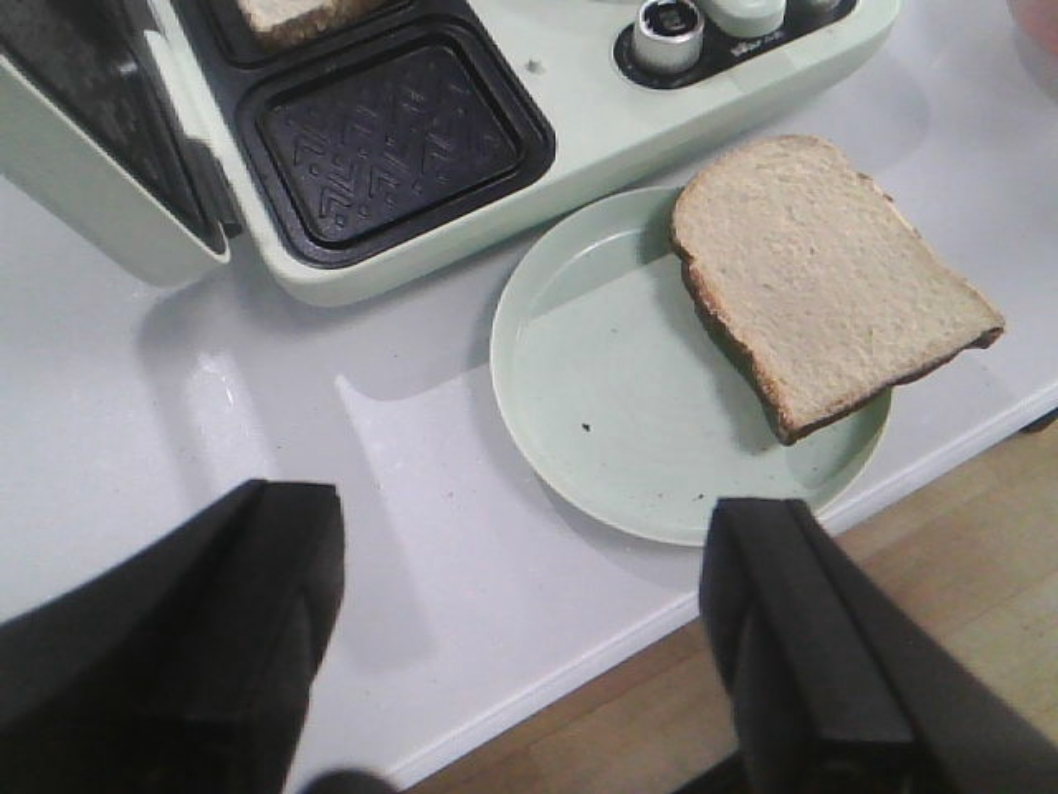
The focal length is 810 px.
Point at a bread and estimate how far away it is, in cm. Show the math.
Pixel: (805, 265)
Edges: (744, 146), (893, 383)
Apparent size = sqrt((893 - 744)^2 + (383 - 146)^2) = 280 px
True size ≈ 13.7 cm
Depth = focal length * true size / apparent size = 810 * 13.7 / 280 = 39.6 cm
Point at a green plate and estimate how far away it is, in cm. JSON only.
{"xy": [625, 409], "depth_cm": 38.7}
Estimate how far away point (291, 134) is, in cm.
39.9
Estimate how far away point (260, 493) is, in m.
0.107
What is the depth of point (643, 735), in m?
1.039
